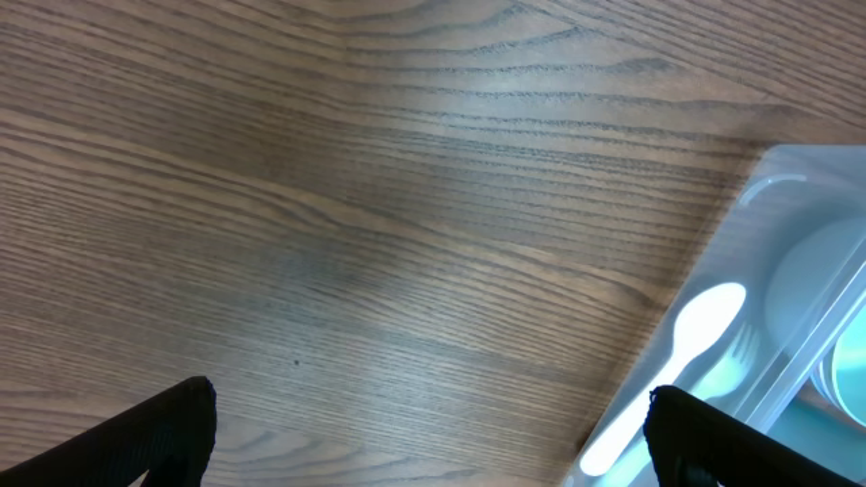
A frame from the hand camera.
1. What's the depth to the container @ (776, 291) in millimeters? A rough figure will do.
274
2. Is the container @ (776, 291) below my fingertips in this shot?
no
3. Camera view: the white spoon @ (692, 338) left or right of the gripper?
right
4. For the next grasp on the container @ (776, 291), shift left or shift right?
right
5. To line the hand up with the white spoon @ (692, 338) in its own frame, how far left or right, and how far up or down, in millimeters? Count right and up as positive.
168, -107
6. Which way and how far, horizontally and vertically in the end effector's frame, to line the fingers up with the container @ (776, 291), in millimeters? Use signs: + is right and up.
215, -74
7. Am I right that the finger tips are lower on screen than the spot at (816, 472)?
no
